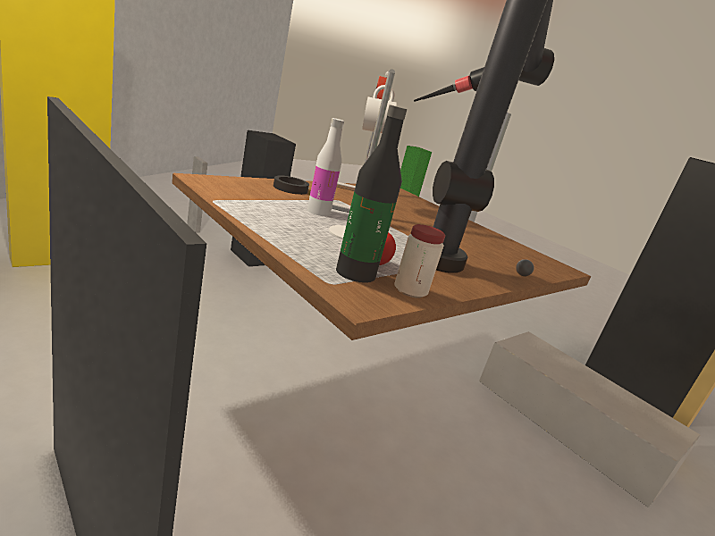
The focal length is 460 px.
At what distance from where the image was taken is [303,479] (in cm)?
143.9

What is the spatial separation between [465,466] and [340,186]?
1.088 meters

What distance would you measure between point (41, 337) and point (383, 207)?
1638mm

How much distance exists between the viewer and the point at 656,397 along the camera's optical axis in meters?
2.252

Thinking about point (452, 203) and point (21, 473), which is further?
point (21, 473)

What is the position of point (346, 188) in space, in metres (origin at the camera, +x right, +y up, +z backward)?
(-0.036, 0.257, -1.474)

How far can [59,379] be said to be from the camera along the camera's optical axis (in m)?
1.140

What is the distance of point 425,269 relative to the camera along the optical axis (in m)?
0.790

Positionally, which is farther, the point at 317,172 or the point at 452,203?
the point at 317,172

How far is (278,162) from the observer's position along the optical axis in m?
2.582

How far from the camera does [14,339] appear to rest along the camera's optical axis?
1.716 metres

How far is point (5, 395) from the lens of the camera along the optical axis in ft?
4.815

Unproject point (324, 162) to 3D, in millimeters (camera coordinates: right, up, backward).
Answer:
(-77, 252, -1091)

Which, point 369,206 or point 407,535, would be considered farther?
point 407,535

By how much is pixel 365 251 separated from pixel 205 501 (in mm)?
952

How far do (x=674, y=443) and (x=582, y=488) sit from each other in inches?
14.84

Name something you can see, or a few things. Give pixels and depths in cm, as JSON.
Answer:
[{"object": "jar", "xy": [419, 261], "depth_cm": 78.4}, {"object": "ball", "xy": [525, 267], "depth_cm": 105.4}, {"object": "bottle", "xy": [373, 205], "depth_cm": 76.8}]

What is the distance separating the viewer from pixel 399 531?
1349mm
